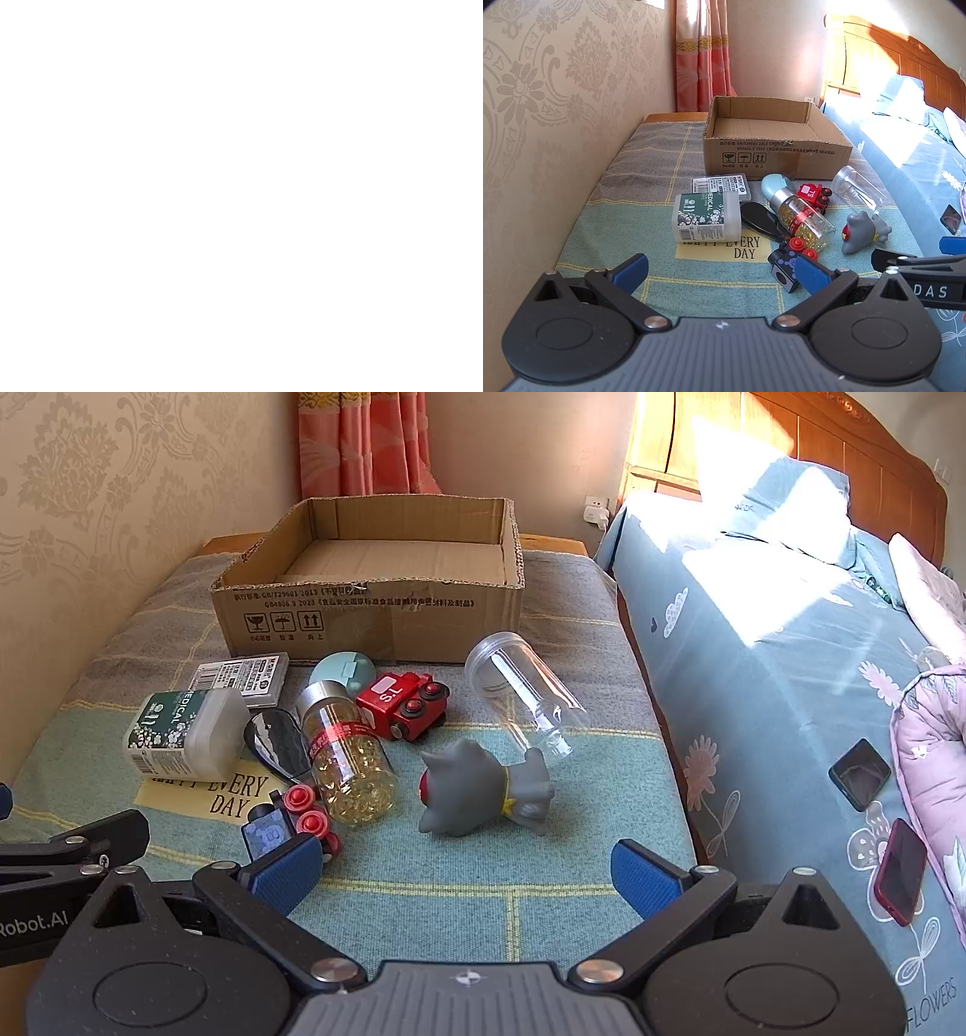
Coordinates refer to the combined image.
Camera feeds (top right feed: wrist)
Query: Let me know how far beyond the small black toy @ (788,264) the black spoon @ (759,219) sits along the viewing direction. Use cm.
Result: About 7.1 centimetres
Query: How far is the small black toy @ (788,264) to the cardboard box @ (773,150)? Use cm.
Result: About 18.3 centimetres
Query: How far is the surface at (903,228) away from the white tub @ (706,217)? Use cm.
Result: About 34.0 centimetres
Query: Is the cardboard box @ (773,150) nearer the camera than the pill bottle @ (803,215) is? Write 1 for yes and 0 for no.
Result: 0
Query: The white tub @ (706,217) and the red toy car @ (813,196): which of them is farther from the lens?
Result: The red toy car
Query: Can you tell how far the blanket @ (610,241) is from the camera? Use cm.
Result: About 28.2 centimetres
